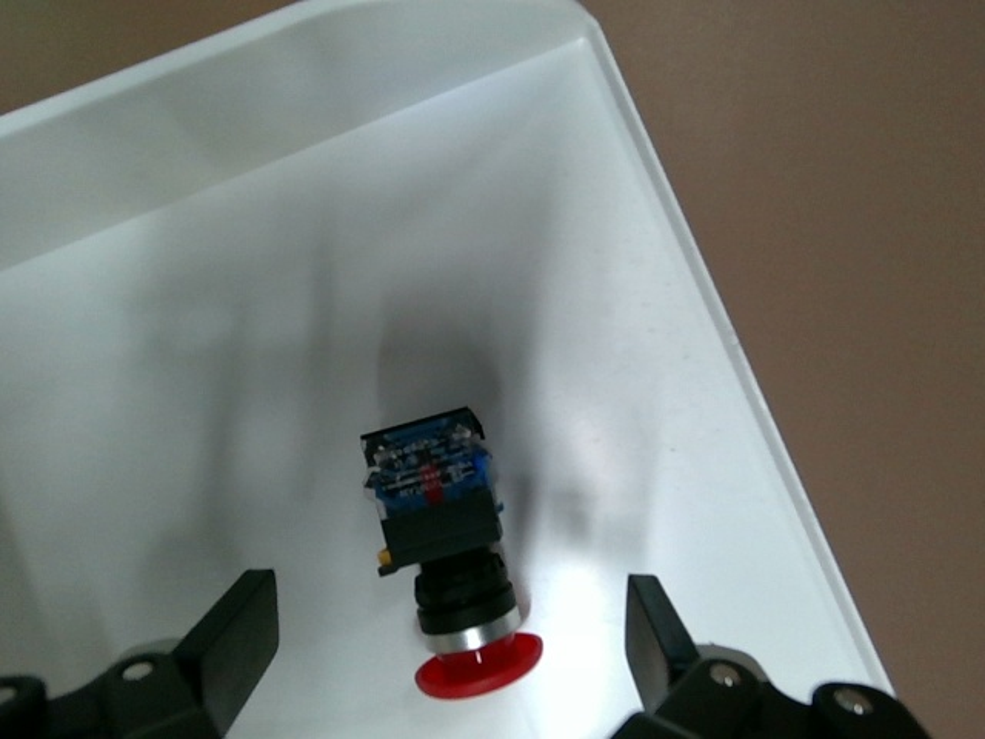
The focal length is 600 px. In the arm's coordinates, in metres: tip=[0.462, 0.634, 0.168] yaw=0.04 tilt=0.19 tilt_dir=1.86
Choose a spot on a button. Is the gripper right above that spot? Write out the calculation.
Button: pixel (450, 555)
Spot straight below the gripper: (458, 585)
Gap right in the picture ≈ -0.002 m
Gap up in the picture ≈ 0.008 m
Picture right, in the arm's axes = (cos(yaw), sin(yaw)) = (cos(0.04), sin(0.04)) = (0.999, 0.040)
Picture up, in the arm's axes = (-sin(yaw), cos(yaw)) = (-0.040, 0.999)
Move = gap right * picture right + gap up * picture up = -0.002 * (0.999, 0.040) + 0.008 * (-0.040, 0.999) = (-0.002, 0.008) m
New position = tip + move = (0.462, 0.634) + (-0.002, 0.008) = (0.460, 0.642) m
Length of the move = sqrt((-0.002)^2 + 0.008^2) = 0.008 m
Lined up (within 0.02 m)? 0.008 < 0.02, so yes
